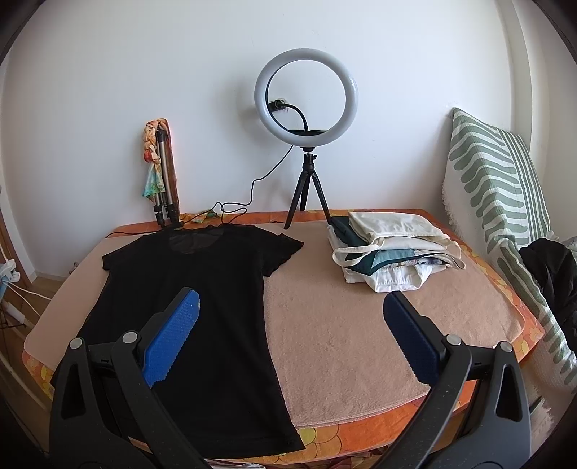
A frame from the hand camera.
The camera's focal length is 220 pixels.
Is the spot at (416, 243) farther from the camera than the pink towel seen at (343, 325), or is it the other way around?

Of the spot at (416, 243) and the pink towel seen at (343, 325), the one farther from the camera is the spot at (416, 243).

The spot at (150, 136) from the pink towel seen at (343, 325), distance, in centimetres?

Taking depth into account, the spot at (150, 136) and the pink towel seen at (343, 325) are 65.6 cm apart.

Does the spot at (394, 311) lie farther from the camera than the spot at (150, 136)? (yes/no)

no

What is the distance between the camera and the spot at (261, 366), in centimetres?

The spot at (261, 366) lies at roughly 25.2 cm from the camera.

